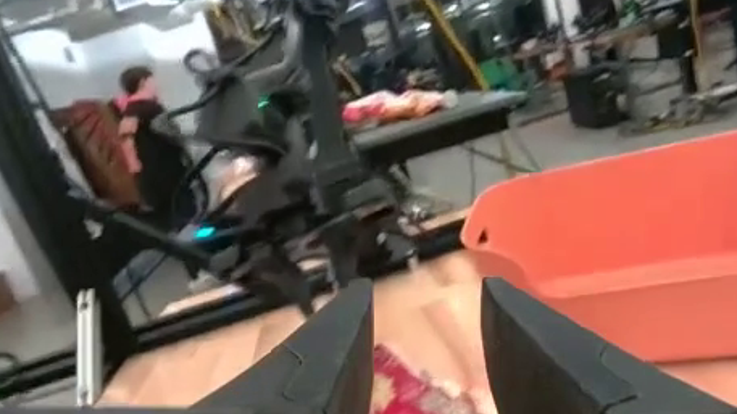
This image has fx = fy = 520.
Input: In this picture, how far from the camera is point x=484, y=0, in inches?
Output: 196.6 inches
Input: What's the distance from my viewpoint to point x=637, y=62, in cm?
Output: 422.6 centimetres
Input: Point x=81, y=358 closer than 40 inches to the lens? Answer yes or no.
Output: yes
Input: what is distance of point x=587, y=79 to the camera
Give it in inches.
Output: 174.2 inches
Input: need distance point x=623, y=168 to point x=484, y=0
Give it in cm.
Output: 499.2 centimetres
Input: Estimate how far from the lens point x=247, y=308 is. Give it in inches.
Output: 27.8 inches
